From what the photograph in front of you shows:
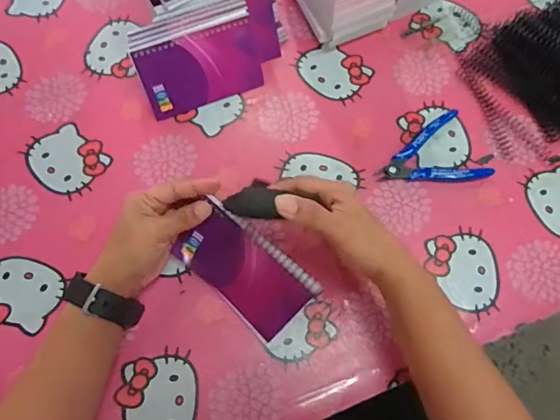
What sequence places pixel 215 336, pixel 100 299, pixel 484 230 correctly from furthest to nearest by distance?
pixel 484 230
pixel 215 336
pixel 100 299

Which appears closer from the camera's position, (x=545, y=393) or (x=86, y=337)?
(x=86, y=337)

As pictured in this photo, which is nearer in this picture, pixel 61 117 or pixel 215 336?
pixel 215 336

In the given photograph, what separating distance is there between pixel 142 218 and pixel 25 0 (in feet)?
1.239

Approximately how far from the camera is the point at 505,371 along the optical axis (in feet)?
4.063

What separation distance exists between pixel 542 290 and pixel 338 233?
0.259 meters

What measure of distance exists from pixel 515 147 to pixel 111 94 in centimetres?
46.5

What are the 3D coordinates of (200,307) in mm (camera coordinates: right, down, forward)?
(-78, 95, 447)

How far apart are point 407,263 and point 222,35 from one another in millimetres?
310

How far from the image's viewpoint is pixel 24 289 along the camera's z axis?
1.463 ft

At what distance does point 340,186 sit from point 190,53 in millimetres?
227

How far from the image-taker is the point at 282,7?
581 mm

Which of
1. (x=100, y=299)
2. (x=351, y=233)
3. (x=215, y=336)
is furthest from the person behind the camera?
(x=215, y=336)

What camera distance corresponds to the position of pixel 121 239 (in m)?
0.397

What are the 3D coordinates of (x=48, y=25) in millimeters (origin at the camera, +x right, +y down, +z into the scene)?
(-285, -227, 563)

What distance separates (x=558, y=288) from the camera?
0.461m

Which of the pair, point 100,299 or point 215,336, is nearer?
point 100,299

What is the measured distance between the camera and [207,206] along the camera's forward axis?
1.339 ft

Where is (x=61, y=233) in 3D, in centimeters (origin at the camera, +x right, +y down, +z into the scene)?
(-22.3, 2.4, 46.7)

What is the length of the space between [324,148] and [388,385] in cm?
25.3

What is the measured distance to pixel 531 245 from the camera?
0.476 metres

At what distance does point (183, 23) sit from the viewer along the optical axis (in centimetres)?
48.0

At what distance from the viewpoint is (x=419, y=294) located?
0.342 metres
